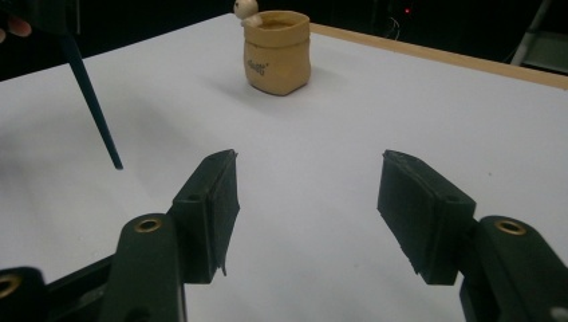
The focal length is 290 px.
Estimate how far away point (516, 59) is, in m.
1.327
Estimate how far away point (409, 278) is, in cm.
17.1
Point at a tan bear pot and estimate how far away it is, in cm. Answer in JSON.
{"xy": [276, 40], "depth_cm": 30.6}
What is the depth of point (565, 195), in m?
0.208
